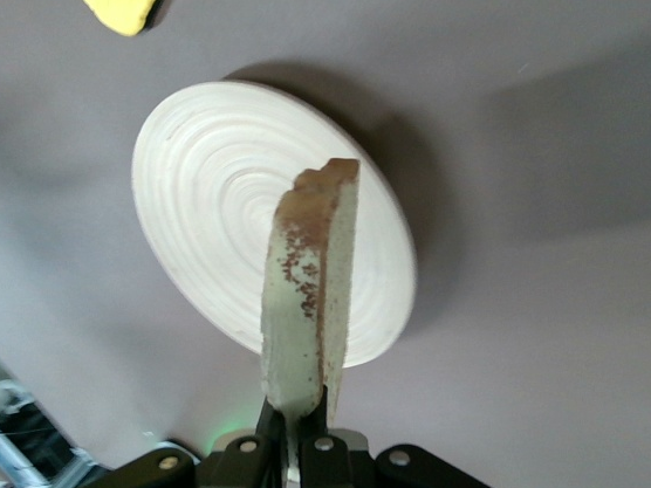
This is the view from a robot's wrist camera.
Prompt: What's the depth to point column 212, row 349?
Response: Looks like 647 mm.

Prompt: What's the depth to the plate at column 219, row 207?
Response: Looks like 449 mm.

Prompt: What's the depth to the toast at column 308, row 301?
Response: Looks like 124 mm.

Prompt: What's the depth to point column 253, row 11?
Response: Looks like 345 mm.

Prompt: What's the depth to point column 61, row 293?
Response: Looks like 803 mm.

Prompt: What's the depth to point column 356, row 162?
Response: Looks like 172 mm.

